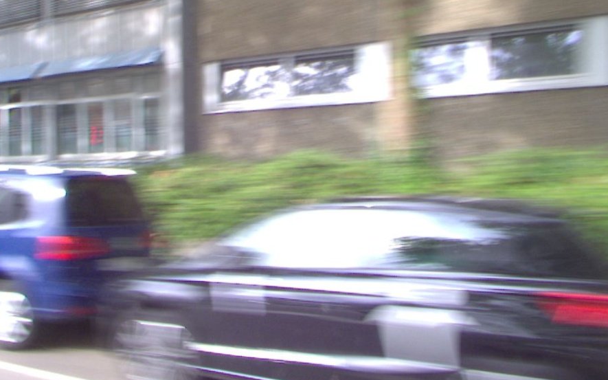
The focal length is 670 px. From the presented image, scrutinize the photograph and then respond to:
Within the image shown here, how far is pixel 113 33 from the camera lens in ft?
55.4

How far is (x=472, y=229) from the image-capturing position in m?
3.95

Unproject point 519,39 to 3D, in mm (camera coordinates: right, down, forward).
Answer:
(4175, -2824, 13317)

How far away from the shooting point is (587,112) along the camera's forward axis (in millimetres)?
12223

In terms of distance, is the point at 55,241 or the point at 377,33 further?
the point at 377,33

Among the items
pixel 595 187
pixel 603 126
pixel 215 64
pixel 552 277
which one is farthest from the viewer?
pixel 215 64

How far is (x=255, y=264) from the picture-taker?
4523 mm

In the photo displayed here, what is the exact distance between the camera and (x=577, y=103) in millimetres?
12286

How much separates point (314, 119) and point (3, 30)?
10076mm

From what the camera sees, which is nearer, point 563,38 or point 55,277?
point 55,277

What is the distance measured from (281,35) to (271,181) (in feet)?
20.0

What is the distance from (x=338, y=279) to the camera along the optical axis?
13.7ft

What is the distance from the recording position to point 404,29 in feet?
31.3

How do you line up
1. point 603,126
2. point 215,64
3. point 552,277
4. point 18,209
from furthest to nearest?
point 215,64 → point 603,126 → point 18,209 → point 552,277

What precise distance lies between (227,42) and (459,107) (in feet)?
19.1

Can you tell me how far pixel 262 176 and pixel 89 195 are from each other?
328 centimetres

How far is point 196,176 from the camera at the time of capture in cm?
1076

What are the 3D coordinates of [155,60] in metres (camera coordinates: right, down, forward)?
(-3.53, -2.96, 15.81)

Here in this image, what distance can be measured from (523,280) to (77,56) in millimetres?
16121

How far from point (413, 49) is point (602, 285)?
635cm

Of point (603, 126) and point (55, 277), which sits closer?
point (55, 277)

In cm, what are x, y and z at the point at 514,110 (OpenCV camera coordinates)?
(393, -143, 1280)

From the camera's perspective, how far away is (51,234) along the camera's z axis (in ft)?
19.5
